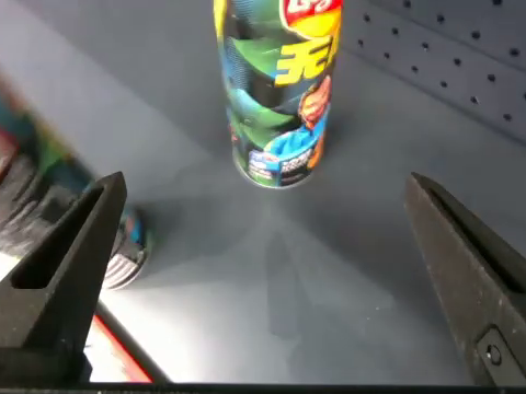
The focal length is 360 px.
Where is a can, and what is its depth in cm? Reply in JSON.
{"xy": [277, 34], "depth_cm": 14.6}
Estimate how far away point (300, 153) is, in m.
0.23
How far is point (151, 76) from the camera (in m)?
0.34
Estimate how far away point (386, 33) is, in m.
0.28
